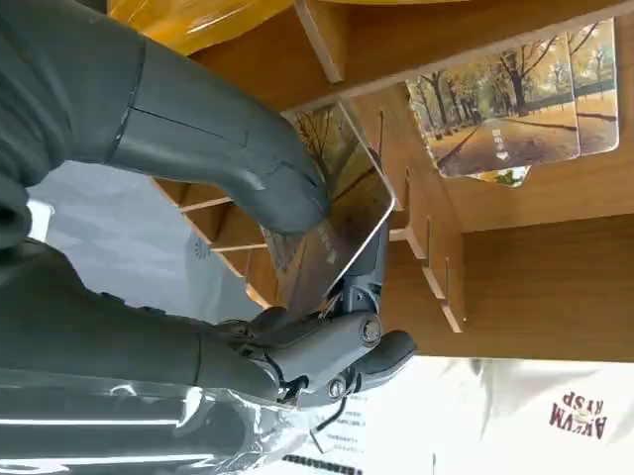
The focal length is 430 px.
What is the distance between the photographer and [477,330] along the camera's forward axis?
226 millimetres

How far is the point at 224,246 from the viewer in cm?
22.1

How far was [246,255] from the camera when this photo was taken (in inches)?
9.36

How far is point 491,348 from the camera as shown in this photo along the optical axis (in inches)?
8.60

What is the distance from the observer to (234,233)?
22.2 centimetres

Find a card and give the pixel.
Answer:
(333,214)

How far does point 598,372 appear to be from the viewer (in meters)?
0.676

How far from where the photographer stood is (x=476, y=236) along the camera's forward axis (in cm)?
25.2
